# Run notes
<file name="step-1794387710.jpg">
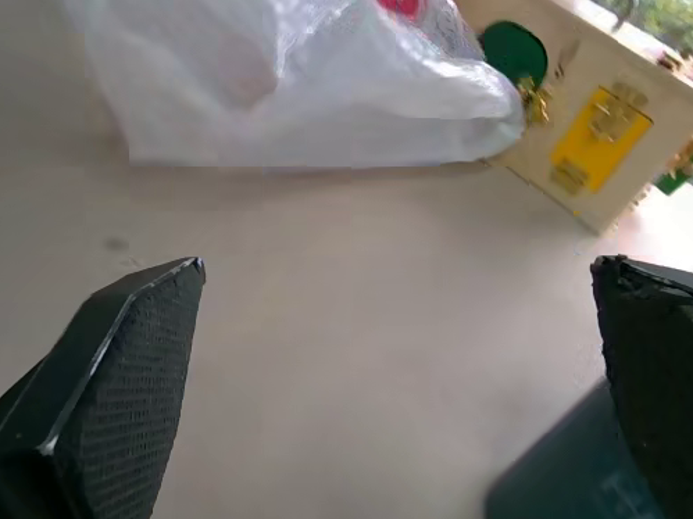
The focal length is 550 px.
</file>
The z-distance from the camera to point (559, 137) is 16.1 inches.
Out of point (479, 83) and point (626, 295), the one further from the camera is point (479, 83).
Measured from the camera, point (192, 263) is 3.8 inches away.
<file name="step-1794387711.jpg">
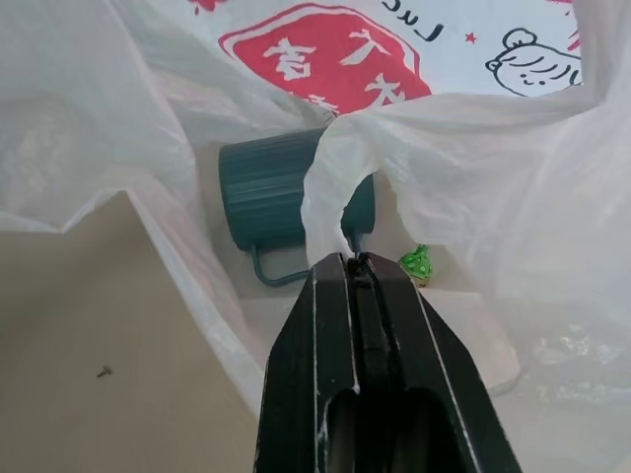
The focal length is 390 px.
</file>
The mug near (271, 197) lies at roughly 9.2 inches from the camera.
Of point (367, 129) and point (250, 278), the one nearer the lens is point (367, 129).
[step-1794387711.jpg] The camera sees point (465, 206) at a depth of 5.0 inches.
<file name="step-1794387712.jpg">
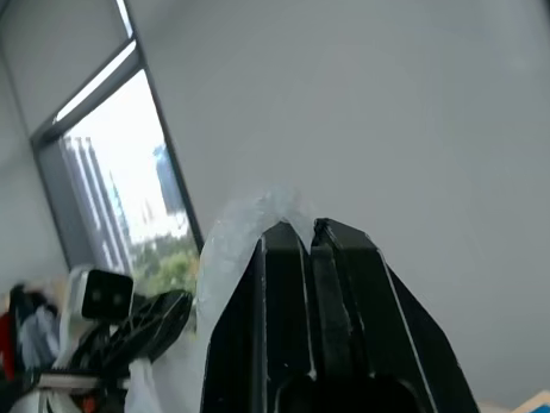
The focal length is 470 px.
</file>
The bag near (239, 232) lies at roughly 4.4 inches from the camera.
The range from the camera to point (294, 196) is 4.0 inches.
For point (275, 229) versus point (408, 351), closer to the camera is point (408, 351).
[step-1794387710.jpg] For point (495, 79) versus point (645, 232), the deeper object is point (645, 232).
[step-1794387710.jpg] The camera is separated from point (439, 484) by 7.6 inches.
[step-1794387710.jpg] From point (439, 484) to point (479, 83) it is 9.8 inches.
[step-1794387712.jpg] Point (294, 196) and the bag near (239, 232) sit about 0.7 inches from each other.
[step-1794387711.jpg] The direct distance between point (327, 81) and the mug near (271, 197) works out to 3.1 inches.
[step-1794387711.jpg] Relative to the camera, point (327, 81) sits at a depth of 9.4 inches.
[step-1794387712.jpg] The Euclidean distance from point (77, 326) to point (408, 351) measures 11.9 inches.
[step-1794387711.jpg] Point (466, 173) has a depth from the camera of 4.7 inches.
